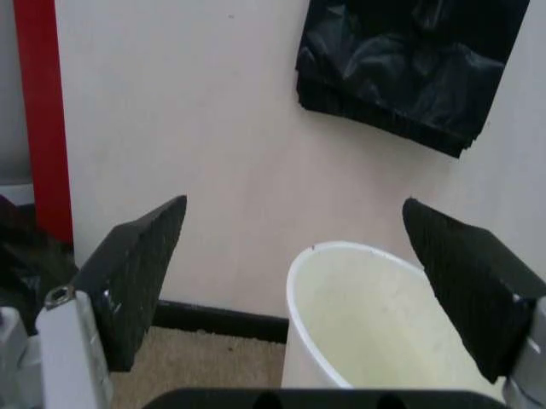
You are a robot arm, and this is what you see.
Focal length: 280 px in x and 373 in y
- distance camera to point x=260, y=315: 0.635 m
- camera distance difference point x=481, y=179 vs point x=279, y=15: 0.097 m
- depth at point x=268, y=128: 0.510 m
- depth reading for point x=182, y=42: 0.461 m
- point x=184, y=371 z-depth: 0.550 m
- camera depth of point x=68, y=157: 0.511 m
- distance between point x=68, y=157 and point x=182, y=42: 0.272 m
